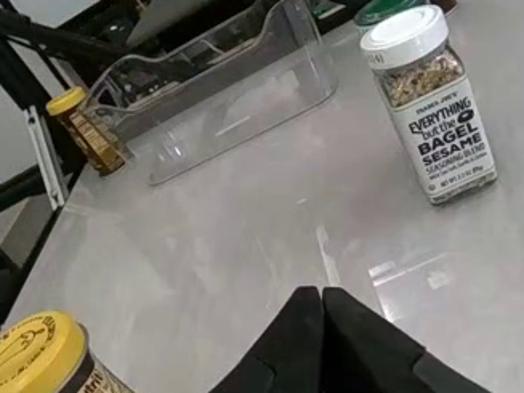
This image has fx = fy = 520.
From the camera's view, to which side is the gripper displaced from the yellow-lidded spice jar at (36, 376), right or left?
right
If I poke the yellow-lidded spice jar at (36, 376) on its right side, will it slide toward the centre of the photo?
no
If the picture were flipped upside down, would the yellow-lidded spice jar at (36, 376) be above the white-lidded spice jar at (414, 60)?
yes
